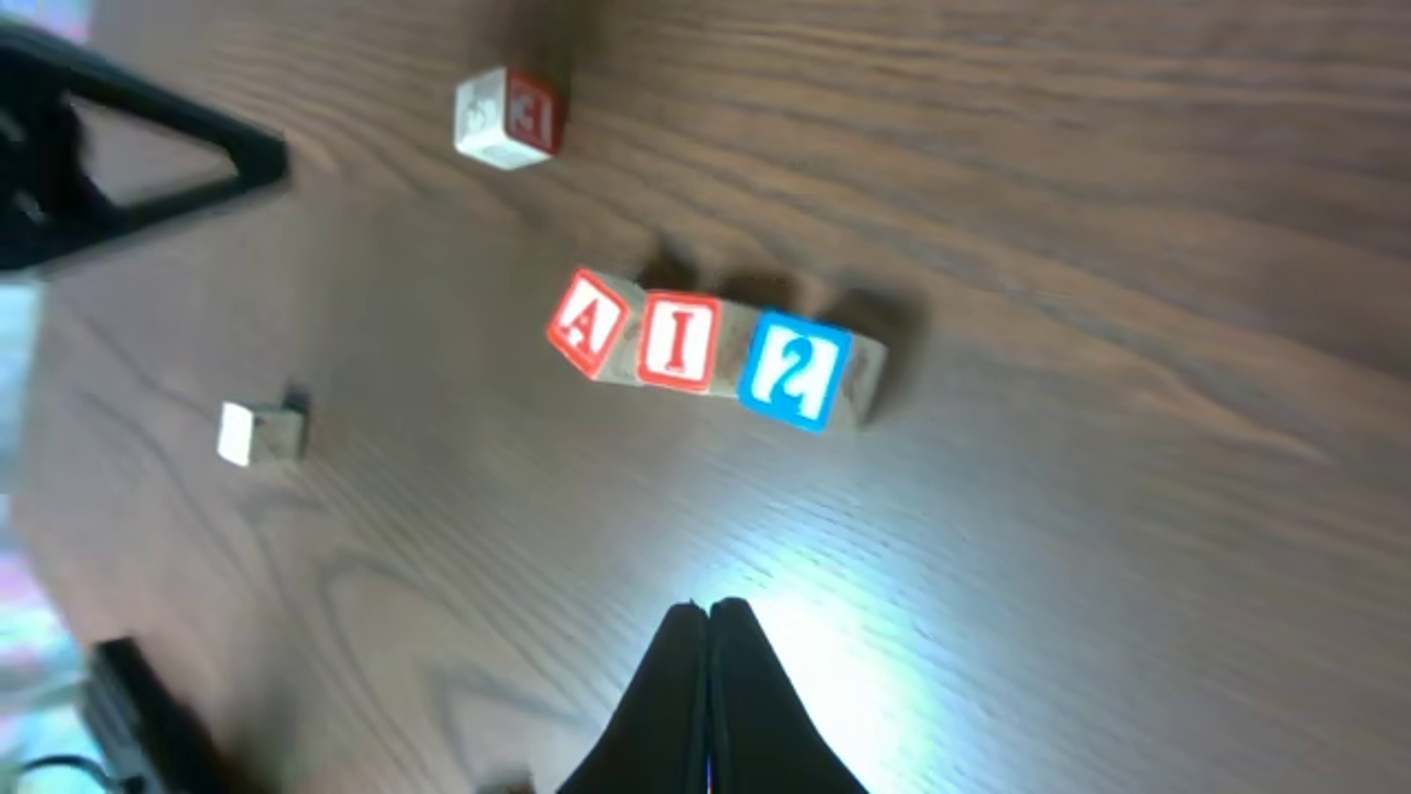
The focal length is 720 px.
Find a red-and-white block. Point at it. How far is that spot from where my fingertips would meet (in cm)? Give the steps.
Where the fingertips would meet: pixel (697, 656), depth ≈ 9.5 cm
Red-and-white block: pixel (508, 102), depth ≈ 28.6 cm
Ahead = object depth - fingertip depth = 28.6 - 9.5 = 19.1 cm
Right of the fingertips ≈ -7.6 cm
Down from the fingertips ≈ -15.1 cm
Total distance = sqrt(ahead^2 + right^2 + down^2) = sqrt(19.1^2 + (-7.6)^2 + (-15.1)^2) = 25.5 cm
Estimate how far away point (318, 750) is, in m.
0.390
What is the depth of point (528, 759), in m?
0.301
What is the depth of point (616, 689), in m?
0.276
